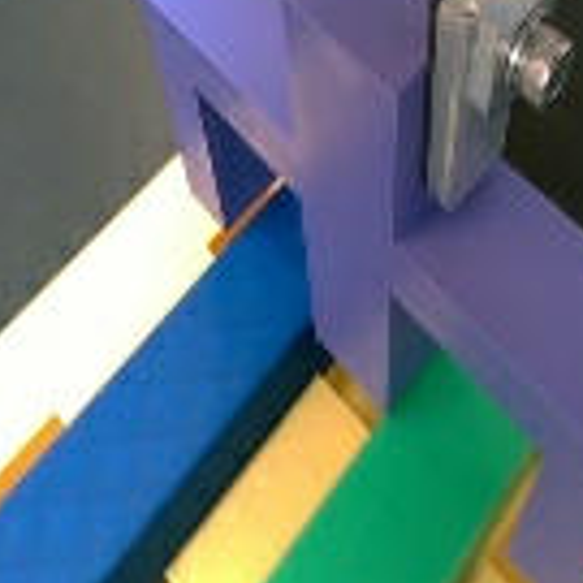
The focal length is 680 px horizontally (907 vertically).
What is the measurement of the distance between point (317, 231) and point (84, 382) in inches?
4.53

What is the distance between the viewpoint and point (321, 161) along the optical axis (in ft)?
0.512

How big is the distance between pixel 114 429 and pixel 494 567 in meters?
0.129

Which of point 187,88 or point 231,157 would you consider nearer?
point 187,88

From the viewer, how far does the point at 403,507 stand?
19.1 centimetres

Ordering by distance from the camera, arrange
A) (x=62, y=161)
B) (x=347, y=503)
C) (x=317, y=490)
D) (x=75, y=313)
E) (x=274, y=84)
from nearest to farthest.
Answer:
(x=274, y=84) → (x=347, y=503) → (x=317, y=490) → (x=75, y=313) → (x=62, y=161)

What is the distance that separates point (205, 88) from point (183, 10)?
0.055 feet

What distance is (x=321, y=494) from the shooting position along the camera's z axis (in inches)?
8.68

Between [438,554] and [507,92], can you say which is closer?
[507,92]

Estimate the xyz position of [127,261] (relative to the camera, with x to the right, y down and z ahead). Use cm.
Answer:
(-6.3, -0.9, 26.9)

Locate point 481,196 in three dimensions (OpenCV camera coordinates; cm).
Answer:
(4.4, -1.7, 15.2)

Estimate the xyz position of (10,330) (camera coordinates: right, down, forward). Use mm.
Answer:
(-104, 10, 263)

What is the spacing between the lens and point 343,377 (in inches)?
10.26

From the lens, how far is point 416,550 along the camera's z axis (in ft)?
0.608

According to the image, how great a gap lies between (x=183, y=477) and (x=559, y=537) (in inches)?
4.15

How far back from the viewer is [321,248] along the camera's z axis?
181 millimetres

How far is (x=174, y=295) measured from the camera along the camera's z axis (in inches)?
10.24

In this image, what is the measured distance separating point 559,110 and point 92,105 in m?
0.247

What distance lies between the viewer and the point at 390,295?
16.4cm

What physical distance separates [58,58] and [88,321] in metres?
0.188

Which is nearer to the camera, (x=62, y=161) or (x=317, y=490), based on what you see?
(x=317, y=490)

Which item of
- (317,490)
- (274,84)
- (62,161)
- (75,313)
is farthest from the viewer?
(62,161)

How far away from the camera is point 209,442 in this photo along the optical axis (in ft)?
0.676
